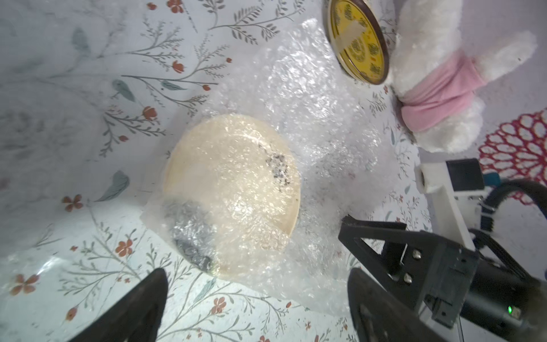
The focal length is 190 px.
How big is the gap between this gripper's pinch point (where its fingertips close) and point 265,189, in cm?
12.5

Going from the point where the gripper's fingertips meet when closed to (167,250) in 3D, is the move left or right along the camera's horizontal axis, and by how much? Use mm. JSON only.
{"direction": "left", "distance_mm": 83}

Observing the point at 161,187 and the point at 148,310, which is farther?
the point at 161,187

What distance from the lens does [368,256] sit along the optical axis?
18.7cm

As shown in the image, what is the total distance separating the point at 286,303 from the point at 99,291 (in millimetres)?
187

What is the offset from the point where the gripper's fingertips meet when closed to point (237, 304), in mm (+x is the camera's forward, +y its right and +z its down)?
(106, -24, 82)

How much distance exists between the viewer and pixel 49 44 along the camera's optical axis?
0.144 m

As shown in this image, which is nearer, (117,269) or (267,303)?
(117,269)

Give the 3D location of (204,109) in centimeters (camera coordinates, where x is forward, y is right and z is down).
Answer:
(19.8, -5.7, -5.8)

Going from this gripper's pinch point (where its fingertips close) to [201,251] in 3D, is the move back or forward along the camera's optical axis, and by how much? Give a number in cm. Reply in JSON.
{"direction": "forward", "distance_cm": 8.9}

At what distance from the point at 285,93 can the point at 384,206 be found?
27.4 cm

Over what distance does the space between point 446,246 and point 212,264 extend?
0.201 metres

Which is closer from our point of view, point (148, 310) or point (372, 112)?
point (148, 310)

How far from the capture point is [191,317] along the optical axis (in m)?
0.179

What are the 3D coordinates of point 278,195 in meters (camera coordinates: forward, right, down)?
(0.223, 0.021, 0.029)

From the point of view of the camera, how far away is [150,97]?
0.573 feet

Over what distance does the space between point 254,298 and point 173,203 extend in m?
0.132

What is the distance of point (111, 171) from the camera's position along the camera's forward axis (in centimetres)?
15.7

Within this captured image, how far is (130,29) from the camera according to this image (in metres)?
0.171

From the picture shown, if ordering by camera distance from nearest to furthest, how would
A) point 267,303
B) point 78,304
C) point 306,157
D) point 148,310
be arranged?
point 148,310, point 78,304, point 267,303, point 306,157

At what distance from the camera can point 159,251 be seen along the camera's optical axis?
170 mm

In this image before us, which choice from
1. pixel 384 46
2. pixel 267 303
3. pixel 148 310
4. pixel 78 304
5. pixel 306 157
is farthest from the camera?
pixel 384 46

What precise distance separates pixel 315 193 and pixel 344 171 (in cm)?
6.7

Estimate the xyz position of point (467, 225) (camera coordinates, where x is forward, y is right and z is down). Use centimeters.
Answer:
(18.3, 19.9, 5.0)

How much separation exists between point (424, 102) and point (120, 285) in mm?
501

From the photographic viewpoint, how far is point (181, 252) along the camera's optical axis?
0.579 ft

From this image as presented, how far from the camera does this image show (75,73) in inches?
5.91
